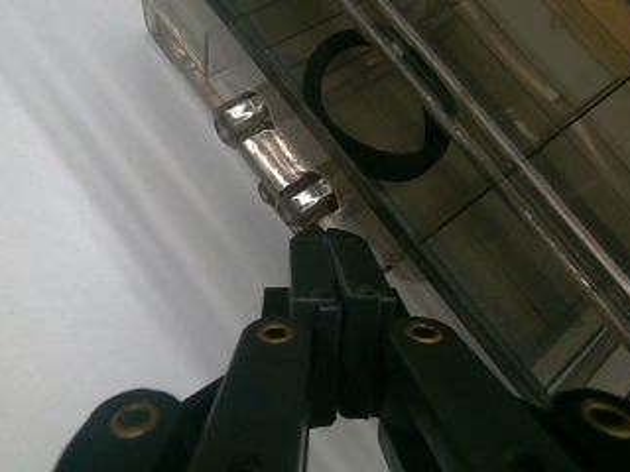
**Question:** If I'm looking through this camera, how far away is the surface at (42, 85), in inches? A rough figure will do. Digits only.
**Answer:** 7

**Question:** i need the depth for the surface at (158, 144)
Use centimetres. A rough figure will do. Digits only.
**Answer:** 18

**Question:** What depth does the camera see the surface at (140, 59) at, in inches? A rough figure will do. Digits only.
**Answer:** 8

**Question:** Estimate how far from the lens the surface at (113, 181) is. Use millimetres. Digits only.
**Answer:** 173

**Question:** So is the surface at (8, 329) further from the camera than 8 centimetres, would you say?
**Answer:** Yes.

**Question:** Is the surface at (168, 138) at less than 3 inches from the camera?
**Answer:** No.

